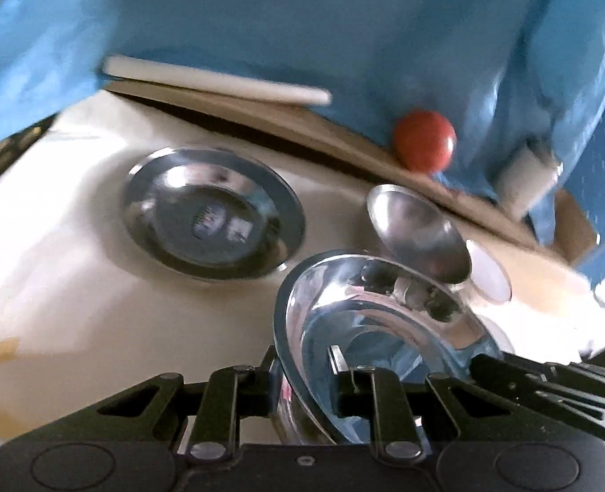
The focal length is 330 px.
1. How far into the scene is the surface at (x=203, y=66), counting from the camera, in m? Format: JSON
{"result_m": 0.298}
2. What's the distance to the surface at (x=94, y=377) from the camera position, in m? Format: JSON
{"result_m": 0.155}
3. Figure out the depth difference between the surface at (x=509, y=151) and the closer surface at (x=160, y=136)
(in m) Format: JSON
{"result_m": 0.068}
